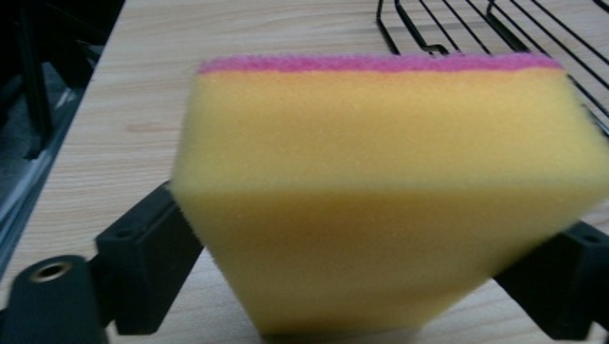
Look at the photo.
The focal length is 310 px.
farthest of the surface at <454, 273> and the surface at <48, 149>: the surface at <48, 149>
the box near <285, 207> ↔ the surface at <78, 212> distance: no box visible
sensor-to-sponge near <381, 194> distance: 5 centimetres
